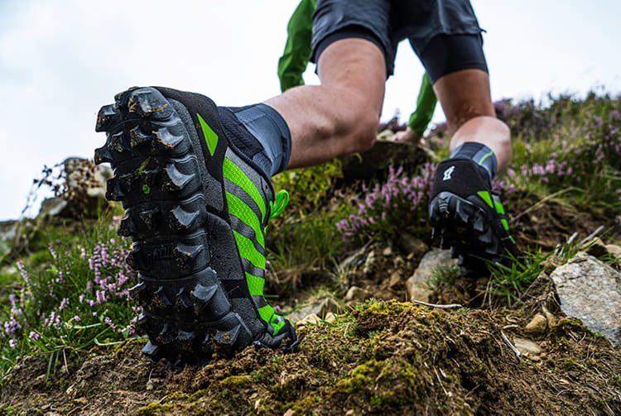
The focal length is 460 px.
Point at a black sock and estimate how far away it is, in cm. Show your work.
Pixel: (258, 135)
Endpoints: (219, 107), (287, 162)
Size in the image = sqrt((287 - 219)**2 + (162 - 107)**2) = 87 px
Real size ~ 10.0 cm
Distance from the camera = focal length * real size / size in the image = 460 * 10.0 / 87 = 52.9 cm
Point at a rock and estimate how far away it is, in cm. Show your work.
Pixel: (382, 160)
Endpoints: (341, 168), (425, 151)
Size in the image = sqrt((425 - 341)**2 + (168 - 151)**2) = 86 px
Real size ~ 25.6 cm
Distance from the camera = focal length * real size / size in the image = 460 * 25.6 / 86 = 136.9 cm
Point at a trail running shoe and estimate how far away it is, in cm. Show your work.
Pixel: (191, 226)
Endpoints: (149, 87), (228, 352)
Size in the image = sqrt((228 - 149)**2 + (352 - 87)**2) = 277 px
Real size ~ 26.5 cm
Distance from the camera = focal length * real size / size in the image = 460 * 26.5 / 277 = 44.0 cm
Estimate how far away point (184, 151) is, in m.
0.43
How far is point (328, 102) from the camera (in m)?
0.62
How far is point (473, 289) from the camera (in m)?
0.74
